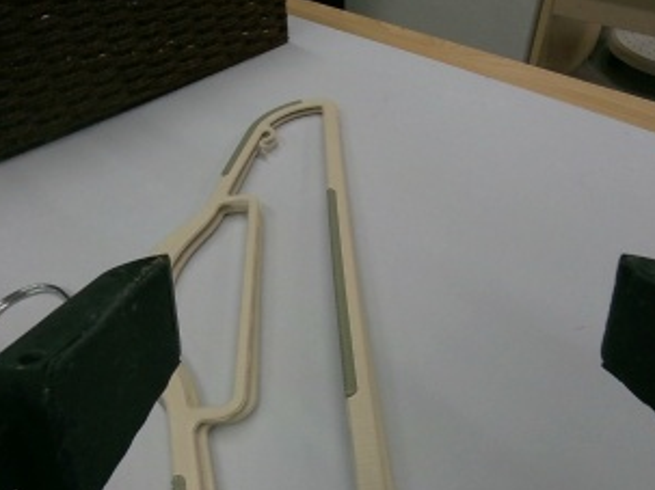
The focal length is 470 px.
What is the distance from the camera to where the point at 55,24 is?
0.36m

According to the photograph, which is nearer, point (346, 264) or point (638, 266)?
point (638, 266)

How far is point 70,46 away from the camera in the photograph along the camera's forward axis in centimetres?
37.3

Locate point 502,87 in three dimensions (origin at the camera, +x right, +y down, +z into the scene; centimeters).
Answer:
(16.3, -14.7, 42.8)

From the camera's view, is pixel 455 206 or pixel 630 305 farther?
pixel 455 206

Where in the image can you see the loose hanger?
[340, 266]

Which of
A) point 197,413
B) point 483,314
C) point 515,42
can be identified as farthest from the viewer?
point 515,42

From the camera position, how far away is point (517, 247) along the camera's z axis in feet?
0.93

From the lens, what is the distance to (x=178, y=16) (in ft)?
1.38

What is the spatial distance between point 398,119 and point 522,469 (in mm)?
287

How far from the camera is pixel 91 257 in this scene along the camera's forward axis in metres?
0.30

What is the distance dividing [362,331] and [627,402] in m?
0.13

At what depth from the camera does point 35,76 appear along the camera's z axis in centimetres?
36.8

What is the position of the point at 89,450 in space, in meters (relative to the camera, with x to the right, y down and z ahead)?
(-0.033, 0.029, 0.067)

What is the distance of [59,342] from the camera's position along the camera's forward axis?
6.5 centimetres

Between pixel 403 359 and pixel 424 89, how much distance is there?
11.27 inches

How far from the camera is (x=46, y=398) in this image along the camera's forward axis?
60mm

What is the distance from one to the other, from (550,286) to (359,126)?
206mm
